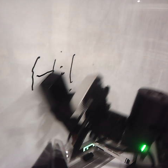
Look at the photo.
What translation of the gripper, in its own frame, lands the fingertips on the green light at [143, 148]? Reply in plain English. In the end effector's own frame, reaching the green light at [143, 148] takes a move of 138 mm right, 148 mm down and 123 mm forward.
